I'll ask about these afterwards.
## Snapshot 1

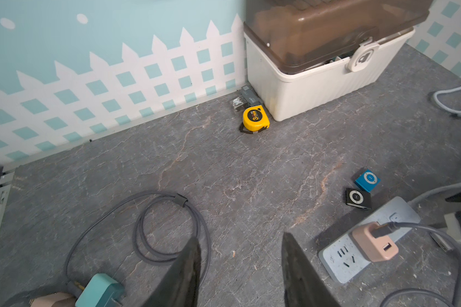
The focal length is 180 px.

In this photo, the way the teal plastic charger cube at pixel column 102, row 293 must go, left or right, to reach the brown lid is right.
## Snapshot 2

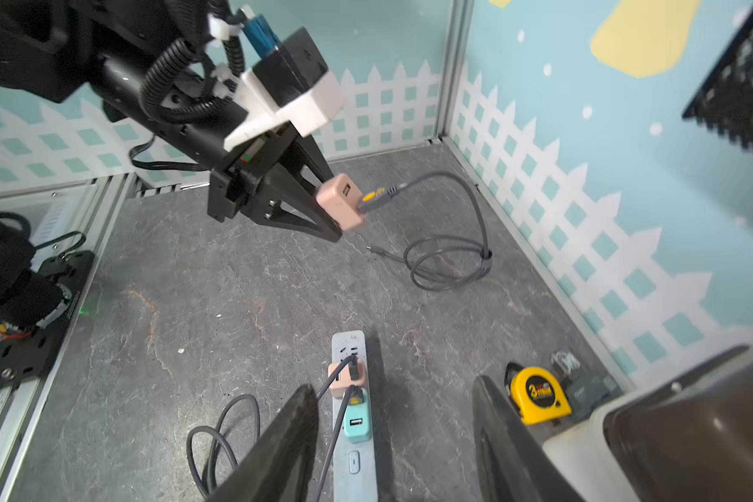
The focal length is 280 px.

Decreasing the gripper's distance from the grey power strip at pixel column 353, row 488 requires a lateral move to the left.
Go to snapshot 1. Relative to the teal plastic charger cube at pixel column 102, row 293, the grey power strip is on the right in the image.
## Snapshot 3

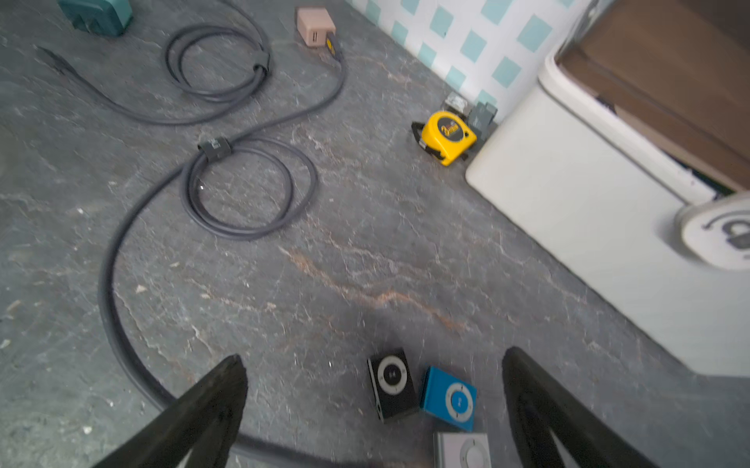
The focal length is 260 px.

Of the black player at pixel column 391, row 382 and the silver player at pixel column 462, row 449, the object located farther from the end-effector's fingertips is the silver player.
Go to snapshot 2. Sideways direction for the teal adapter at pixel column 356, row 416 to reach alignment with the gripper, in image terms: right.
